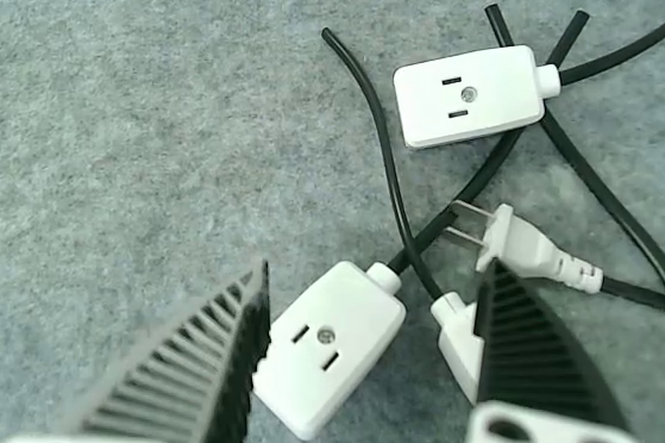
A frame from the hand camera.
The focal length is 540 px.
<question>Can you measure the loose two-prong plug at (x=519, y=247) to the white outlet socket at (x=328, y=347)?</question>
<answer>7.1 centimeters.</answer>
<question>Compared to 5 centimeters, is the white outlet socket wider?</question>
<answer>No.</answer>
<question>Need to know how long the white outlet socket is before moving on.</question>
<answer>5.7 centimeters.</answer>
